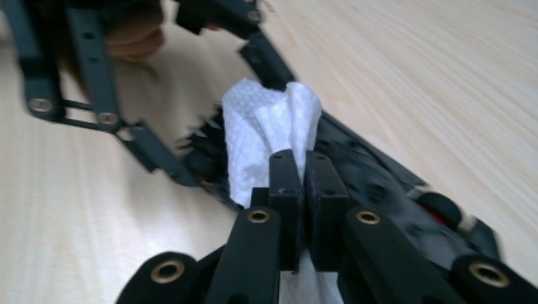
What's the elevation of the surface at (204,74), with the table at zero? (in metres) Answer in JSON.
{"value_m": 0.000}
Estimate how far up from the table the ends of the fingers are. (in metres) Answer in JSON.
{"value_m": 0.042}
